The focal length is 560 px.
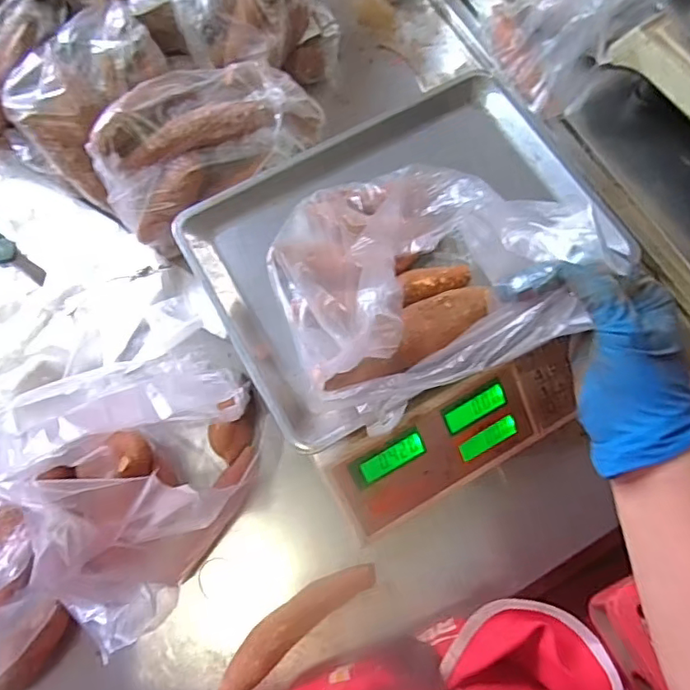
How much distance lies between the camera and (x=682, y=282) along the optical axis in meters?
0.574

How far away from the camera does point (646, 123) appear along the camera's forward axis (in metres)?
0.628

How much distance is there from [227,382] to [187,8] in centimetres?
38.0

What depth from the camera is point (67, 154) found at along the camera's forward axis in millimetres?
550

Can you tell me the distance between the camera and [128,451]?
1.441 feet

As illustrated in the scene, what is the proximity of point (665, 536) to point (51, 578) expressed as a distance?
1.226 ft

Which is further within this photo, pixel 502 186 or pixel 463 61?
pixel 463 61

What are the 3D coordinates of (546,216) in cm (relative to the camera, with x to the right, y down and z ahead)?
(11.7, -7.5, 32.8)

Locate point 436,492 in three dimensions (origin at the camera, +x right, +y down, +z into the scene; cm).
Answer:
(8.0, 12.9, 48.9)

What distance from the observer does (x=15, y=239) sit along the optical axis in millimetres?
592

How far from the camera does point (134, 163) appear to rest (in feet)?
1.695

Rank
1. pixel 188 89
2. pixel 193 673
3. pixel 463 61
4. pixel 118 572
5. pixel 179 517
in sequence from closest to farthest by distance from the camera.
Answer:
pixel 179 517, pixel 118 572, pixel 193 673, pixel 188 89, pixel 463 61

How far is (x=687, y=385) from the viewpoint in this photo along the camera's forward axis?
11.52 inches

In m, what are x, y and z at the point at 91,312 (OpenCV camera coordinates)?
(-0.252, -0.032, 0.559)

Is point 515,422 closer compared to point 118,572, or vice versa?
point 118,572

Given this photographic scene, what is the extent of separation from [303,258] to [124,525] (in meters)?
0.226

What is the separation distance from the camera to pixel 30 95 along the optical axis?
0.537 m

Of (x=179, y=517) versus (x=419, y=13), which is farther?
(x=419, y=13)

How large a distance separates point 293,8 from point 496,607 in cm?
61.6

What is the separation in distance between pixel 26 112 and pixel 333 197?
30.8 centimetres

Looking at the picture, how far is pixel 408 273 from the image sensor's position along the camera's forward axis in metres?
0.470

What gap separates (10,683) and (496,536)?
1.387ft

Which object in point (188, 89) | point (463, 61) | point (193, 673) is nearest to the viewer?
point (193, 673)
